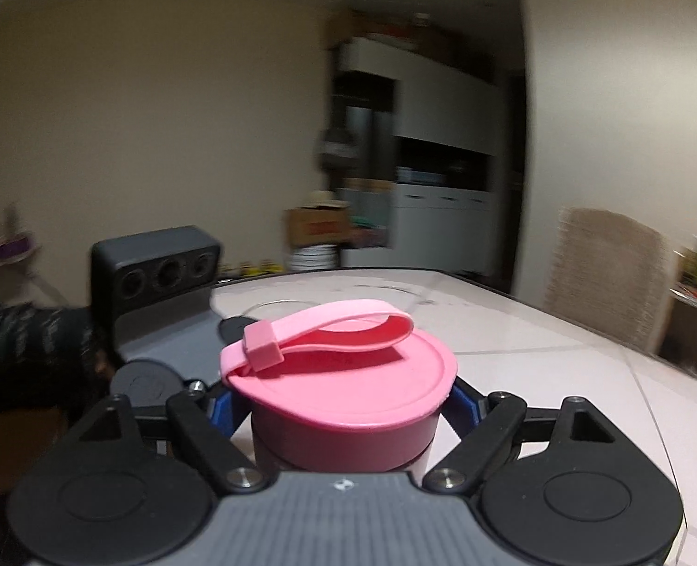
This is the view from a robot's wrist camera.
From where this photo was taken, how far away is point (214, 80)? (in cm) Maybe 185.2 centimetres.
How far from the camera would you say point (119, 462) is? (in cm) Maybe 5.1 centimetres.
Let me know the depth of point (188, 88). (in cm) 178.8 centimetres from the camera.
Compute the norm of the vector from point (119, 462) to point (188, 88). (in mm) Estimated: 2372 millimetres.
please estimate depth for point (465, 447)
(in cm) The depth is 6.6 centimetres.
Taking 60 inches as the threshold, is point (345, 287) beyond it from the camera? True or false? False.
